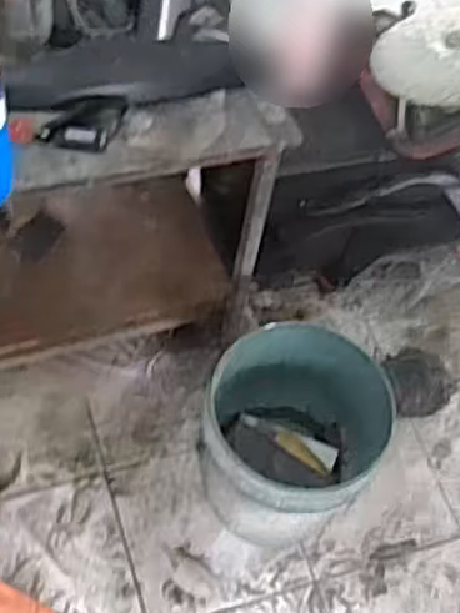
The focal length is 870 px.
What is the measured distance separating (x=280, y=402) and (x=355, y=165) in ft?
1.557

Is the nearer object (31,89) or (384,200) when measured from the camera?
(31,89)

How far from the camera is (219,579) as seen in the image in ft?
5.065

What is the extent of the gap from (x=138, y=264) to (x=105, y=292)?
3.56 inches

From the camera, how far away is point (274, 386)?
1.519 metres

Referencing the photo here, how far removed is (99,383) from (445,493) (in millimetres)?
727

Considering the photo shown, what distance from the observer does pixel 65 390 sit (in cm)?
171.6

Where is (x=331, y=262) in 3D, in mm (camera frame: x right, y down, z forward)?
(229, -97, 1940)

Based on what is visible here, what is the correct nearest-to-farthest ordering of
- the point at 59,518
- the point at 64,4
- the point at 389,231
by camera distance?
the point at 64,4, the point at 59,518, the point at 389,231

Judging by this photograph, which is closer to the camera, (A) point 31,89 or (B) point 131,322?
(A) point 31,89

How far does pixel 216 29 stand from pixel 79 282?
1.932 ft

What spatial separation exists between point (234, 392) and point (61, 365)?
396 millimetres

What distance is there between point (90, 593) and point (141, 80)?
2.827 ft

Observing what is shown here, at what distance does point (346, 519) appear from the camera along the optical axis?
163.3 cm

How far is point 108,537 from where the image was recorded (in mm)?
1556

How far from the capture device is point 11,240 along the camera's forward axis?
1.722 metres

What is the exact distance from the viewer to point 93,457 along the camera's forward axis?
5.313 feet

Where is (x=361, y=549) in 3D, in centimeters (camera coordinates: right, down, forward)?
(24.8, 45.7, 160.5)

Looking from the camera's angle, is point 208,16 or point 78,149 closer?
point 78,149

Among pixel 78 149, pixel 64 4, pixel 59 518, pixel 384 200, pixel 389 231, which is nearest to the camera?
pixel 78 149

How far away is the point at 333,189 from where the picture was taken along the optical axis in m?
1.659

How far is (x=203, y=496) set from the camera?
1.631 meters

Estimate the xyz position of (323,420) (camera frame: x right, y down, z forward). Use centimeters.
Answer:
(17.6, 21.5, 162.0)
